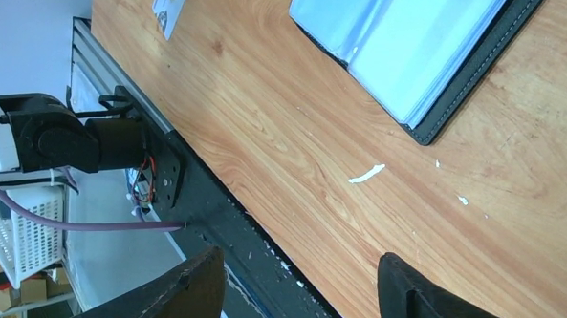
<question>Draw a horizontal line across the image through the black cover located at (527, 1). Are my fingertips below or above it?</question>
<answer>below</answer>
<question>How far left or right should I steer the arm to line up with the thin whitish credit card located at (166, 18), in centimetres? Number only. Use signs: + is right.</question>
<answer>-16.0</answer>
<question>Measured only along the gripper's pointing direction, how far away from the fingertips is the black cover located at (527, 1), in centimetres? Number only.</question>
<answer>11.8</answer>
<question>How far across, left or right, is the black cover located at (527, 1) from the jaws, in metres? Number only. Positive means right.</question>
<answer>0.106</answer>
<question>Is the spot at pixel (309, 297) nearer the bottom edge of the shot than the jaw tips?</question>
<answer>yes</answer>
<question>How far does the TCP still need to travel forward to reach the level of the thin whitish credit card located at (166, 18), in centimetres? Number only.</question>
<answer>36.4</answer>
